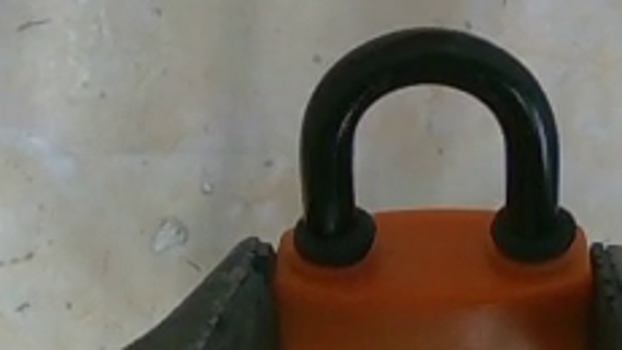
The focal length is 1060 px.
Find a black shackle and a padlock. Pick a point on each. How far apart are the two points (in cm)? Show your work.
Black shackle: at (424, 55), depth ≈ 12.1 cm
Padlock: at (434, 335), depth ≈ 12.8 cm
Difference across the image ≈ 3.3 cm
Depth difference = 12.8 − 12.1 = 0.7 cm
Straight-line distance = √(difference across the image² + depth difference²) = √(3.3² + 0.7²) = 3.4 cm
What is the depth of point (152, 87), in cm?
23.2
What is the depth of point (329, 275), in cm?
13.2
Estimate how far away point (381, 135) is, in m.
0.279
